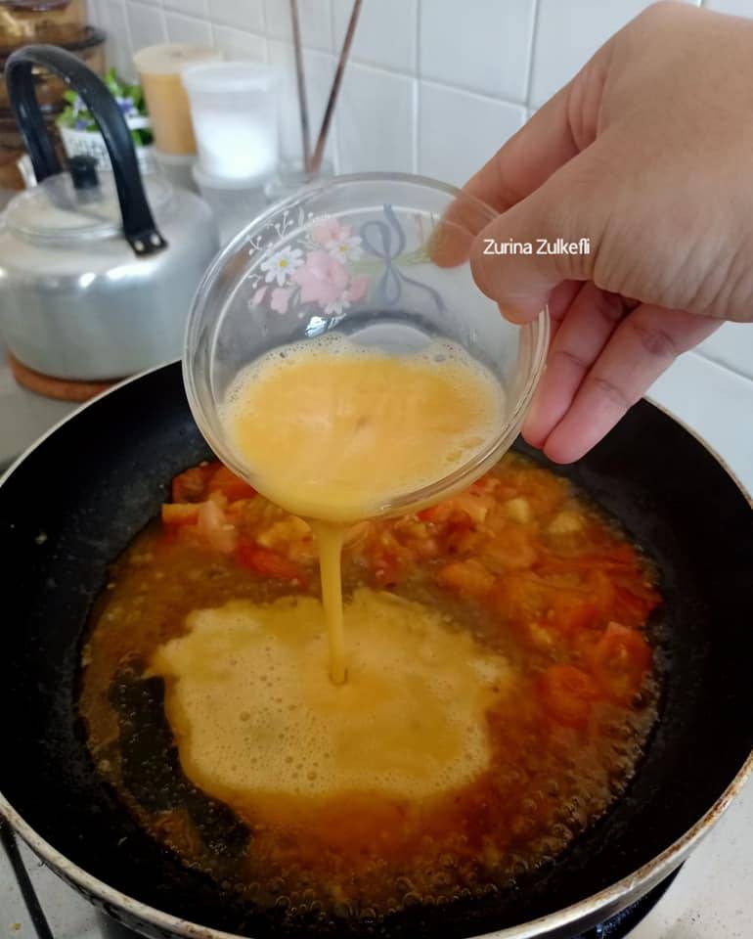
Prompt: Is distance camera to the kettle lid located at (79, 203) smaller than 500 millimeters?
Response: No

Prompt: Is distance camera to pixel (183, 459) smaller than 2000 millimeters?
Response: Yes

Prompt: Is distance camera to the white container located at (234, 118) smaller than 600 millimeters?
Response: No

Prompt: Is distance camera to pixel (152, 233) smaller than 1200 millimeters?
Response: Yes

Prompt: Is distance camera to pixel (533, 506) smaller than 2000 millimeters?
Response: Yes

